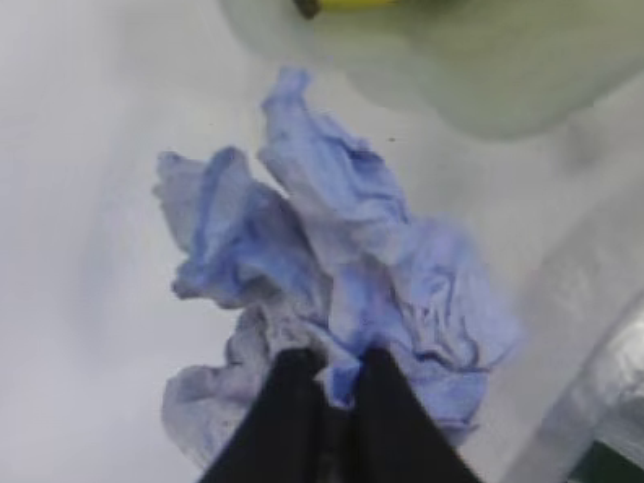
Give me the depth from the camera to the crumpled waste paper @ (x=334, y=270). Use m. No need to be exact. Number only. 0.13
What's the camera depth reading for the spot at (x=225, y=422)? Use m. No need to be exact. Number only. 0.13
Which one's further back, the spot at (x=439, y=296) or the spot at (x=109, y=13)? spot at (x=109, y=13)
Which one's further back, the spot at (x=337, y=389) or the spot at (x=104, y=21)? spot at (x=104, y=21)
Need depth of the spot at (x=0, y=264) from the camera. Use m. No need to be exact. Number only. 0.27
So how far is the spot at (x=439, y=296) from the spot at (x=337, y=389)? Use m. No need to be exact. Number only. 0.03
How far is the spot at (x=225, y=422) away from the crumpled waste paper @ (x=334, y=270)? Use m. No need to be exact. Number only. 0.03
